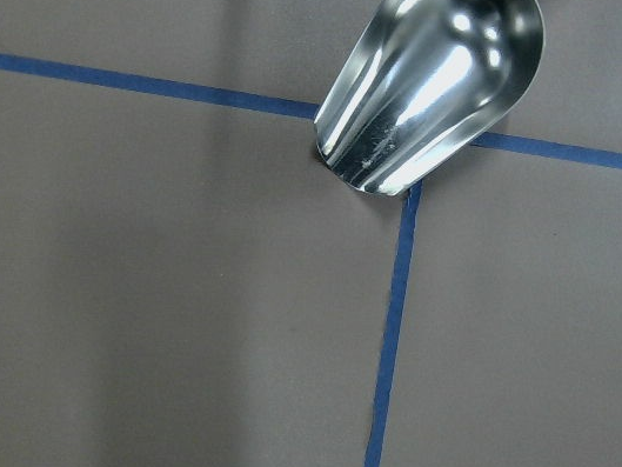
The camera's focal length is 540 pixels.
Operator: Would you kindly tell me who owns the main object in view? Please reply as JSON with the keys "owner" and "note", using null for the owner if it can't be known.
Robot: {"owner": null, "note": "The photo doesn't show who owns it, so I can't tell."}
Operator: What's the z-distance of the surface at [275, 138] from the camera? No need to be exact.
Robot: 341 mm
Operator: Compute the depth of the metal scoop at [437, 69] in camera coordinates. No need to be exact.
Robot: 318 mm
Operator: Is the surface at [235, 284] more distant from the camera than 800 mm?
Robot: no
Operator: What distance is there between the surface at [235, 284] and the surface at [477, 304]? No need to be exact.
Robot: 154 mm
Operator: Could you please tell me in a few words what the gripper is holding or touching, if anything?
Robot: Can't tell; no gripper is visible
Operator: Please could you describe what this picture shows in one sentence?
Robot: A shiny metal scoop, partly cut off at the top of the picture, is seen over a plain grey surface marked with blue lines.
